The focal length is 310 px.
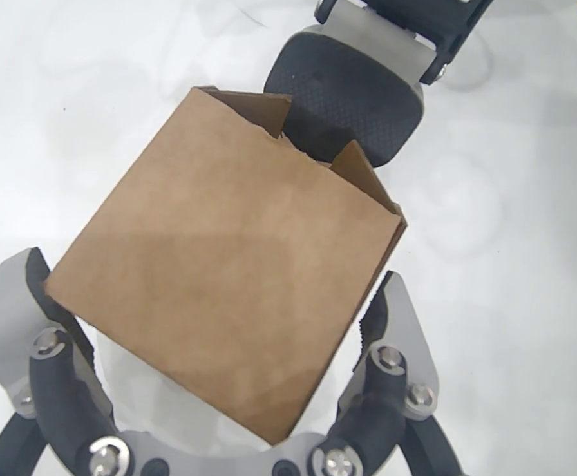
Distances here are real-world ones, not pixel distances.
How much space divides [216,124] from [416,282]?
0.500 feet

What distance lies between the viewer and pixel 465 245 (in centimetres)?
21.4

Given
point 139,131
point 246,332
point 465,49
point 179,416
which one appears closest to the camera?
point 246,332

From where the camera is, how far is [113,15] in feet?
0.61

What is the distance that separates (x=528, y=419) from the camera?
0.643 ft

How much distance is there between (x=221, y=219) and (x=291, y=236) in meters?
0.02

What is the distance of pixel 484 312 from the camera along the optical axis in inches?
8.10

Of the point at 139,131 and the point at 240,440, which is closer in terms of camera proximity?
the point at 240,440

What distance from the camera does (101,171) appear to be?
0.526 feet

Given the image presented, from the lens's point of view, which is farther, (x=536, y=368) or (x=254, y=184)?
(x=536, y=368)

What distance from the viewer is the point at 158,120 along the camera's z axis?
0.582 feet

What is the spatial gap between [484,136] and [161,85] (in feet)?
0.73

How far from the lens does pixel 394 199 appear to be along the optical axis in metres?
0.21

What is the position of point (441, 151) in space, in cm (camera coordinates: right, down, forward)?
(10.0, -5.7, 22.8)

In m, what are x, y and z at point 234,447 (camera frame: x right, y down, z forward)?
(-0.026, 0.105, 0.144)

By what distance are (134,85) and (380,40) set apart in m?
0.14

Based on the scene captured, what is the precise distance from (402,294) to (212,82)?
0.544 ft

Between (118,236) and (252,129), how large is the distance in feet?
0.18

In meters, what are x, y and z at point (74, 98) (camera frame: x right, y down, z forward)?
(-0.127, -0.086, 0.166)

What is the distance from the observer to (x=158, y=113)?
178mm

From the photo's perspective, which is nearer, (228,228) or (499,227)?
(228,228)

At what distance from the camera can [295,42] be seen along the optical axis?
0.12 metres

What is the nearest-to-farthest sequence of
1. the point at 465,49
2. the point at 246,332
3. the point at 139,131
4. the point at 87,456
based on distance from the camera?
the point at 87,456 → the point at 246,332 → the point at 139,131 → the point at 465,49
